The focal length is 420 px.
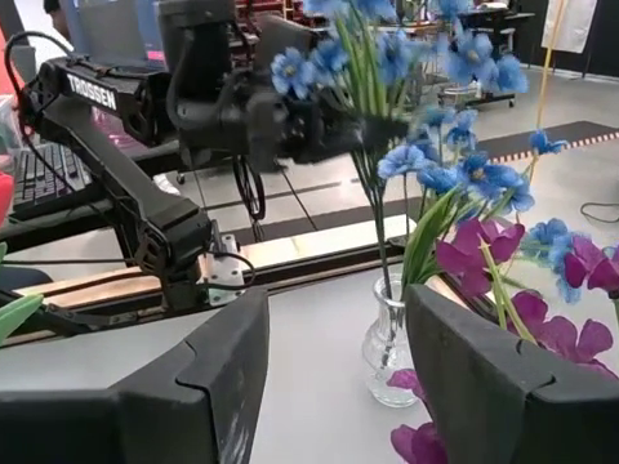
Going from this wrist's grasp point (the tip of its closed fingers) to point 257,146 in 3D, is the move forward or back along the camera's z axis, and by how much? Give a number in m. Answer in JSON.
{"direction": "forward", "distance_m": 0.209}

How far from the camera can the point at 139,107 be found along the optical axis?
1.355ft

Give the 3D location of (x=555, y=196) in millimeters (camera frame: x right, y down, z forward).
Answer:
(1718, -248, 2953)

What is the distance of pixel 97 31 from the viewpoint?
967mm

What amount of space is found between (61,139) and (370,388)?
497 mm

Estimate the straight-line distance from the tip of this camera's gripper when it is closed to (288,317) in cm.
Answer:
46.1

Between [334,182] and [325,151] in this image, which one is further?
[334,182]

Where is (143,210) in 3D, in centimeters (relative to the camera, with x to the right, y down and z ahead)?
(-20.5, -2.6, 51.1)

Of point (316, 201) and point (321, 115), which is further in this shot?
point (316, 201)

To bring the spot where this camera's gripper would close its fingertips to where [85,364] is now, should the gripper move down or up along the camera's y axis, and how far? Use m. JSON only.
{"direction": "down", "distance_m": 0.143}

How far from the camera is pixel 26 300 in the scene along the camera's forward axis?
0.715ft

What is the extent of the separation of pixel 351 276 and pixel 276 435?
0.28 metres

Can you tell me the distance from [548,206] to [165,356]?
3212 millimetres

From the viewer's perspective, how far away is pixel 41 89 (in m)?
0.52

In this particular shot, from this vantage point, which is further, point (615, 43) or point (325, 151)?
point (615, 43)

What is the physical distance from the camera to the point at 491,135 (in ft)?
12.66

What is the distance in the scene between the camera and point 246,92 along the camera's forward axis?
0.33 metres

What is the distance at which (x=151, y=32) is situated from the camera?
2.505ft

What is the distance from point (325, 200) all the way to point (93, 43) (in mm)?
2076

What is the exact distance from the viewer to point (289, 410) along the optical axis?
1.420 feet

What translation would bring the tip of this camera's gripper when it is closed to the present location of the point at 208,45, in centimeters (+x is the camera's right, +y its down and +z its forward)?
(-9.2, -17.4, 23.5)

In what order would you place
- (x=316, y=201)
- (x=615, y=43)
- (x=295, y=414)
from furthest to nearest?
(x=615, y=43) → (x=316, y=201) → (x=295, y=414)

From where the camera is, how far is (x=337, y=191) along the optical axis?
3.08 meters

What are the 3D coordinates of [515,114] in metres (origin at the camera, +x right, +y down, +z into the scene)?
(2.138, -1.228, 4.385)

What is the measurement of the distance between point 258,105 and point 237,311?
0.26m

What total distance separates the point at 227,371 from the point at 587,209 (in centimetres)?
326.7

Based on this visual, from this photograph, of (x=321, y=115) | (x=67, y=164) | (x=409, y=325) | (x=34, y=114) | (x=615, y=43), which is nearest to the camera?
(x=409, y=325)
